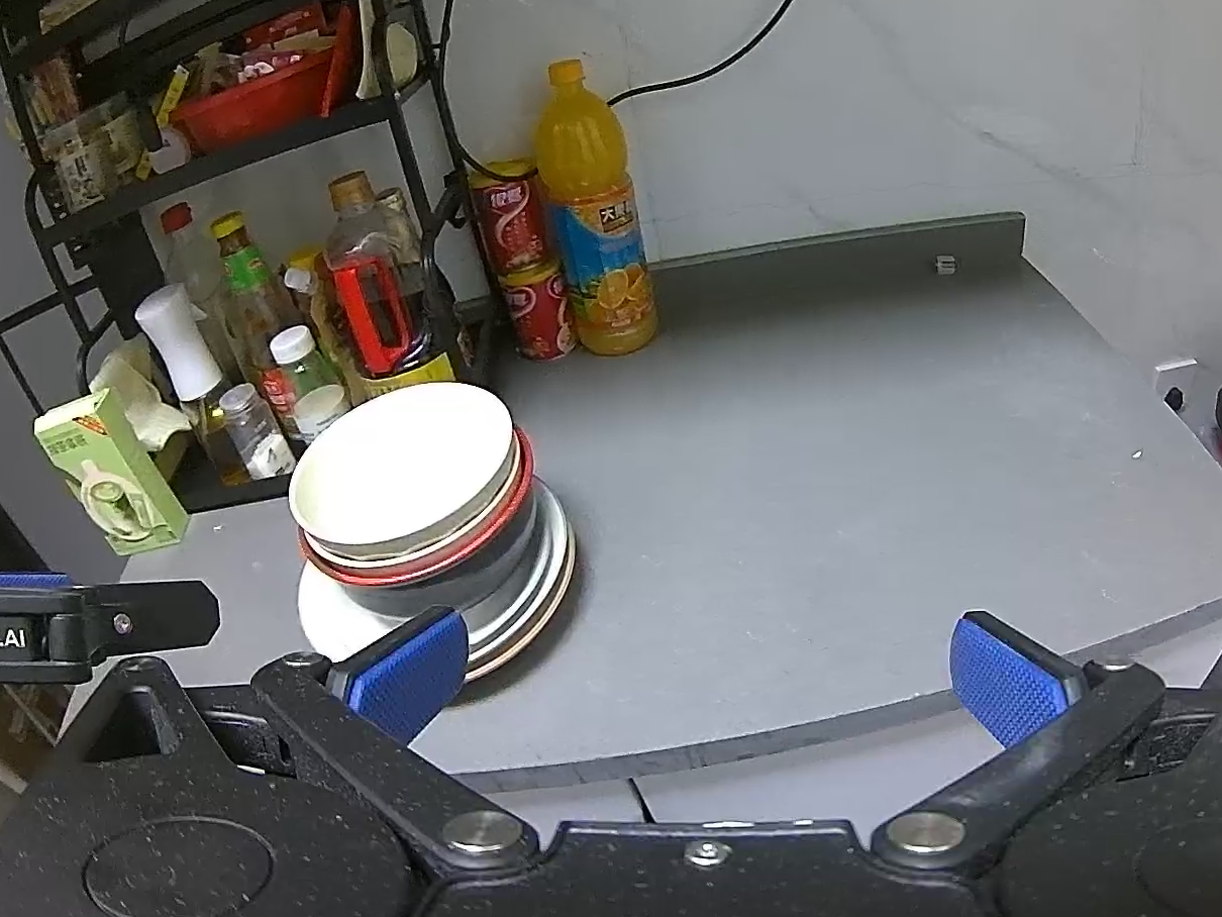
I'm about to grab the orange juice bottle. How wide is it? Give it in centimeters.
roughly 7.8cm
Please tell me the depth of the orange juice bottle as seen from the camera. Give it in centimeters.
Roughly 58.9cm.
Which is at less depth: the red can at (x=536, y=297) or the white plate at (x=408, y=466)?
I'd say the white plate.
